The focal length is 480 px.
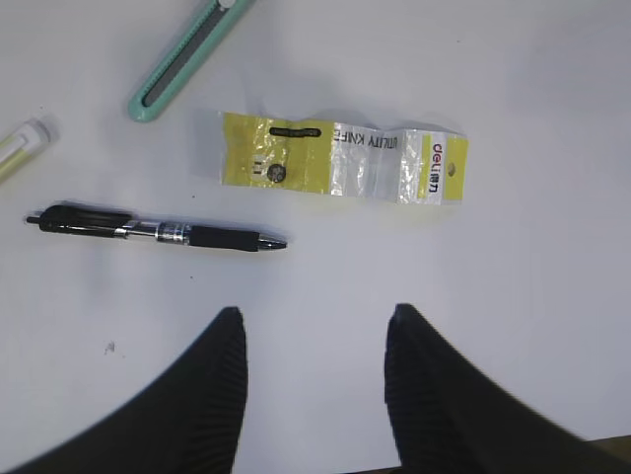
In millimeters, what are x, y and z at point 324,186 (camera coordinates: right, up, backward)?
(4, 17, -258)

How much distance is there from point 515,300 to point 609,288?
53mm

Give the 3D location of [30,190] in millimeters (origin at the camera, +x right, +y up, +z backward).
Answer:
(-164, 16, -279)

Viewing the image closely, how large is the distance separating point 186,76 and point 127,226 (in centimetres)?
8.9

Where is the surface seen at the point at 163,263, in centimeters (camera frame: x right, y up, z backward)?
(-8.9, -2.6, -28.1)

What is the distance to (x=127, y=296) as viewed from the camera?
0.284m

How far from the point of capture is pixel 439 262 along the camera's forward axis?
10.89 inches

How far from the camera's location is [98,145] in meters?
0.275

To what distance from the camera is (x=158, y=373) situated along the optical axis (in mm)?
288

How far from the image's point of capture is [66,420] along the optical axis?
0.293 m

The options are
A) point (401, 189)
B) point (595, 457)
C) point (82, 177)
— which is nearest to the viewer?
point (595, 457)

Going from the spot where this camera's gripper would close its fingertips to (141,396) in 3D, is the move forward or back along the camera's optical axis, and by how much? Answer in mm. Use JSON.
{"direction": "back", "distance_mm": 41}

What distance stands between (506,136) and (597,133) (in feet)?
0.161

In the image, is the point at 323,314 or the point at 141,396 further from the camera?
the point at 323,314

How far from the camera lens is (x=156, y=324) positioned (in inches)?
11.22

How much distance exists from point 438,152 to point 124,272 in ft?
0.621

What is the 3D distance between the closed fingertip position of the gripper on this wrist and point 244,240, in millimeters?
154

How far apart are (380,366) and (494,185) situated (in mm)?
123

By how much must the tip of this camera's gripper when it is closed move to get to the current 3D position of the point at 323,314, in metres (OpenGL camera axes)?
(0.005, -0.030, -0.161)

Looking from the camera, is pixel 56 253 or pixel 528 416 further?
pixel 56 253

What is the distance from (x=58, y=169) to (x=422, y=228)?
8.24 inches

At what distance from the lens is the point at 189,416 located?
7.3 centimetres

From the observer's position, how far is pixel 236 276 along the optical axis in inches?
11.05

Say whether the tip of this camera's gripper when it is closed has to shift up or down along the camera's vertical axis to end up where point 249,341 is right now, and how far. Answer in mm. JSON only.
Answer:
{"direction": "down", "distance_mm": 47}

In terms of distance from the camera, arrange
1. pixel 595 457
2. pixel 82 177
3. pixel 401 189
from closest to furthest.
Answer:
pixel 595 457 → pixel 401 189 → pixel 82 177

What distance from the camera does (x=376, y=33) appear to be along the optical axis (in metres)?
0.264
